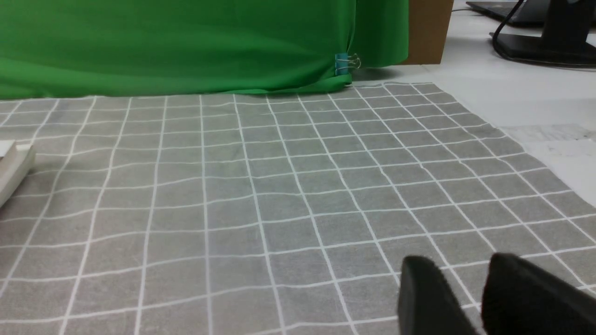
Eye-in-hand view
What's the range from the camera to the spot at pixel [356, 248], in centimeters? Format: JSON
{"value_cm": 34.5}

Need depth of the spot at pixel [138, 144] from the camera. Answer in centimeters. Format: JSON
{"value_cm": 47.4}

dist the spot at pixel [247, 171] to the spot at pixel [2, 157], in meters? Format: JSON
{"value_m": 0.217}

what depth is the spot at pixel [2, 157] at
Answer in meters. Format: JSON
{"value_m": 0.373}

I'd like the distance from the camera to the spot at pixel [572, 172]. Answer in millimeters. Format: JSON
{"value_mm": 454}

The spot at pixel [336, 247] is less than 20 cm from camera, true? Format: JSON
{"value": false}

